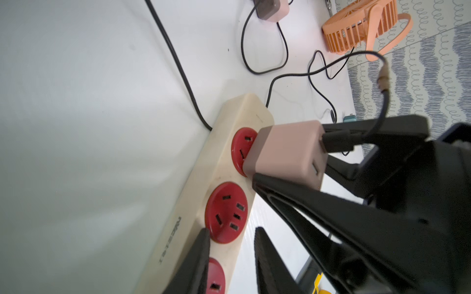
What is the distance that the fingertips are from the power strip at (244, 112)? My estimate: 3.1 inches.
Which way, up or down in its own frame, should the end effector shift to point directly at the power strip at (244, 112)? Move up.
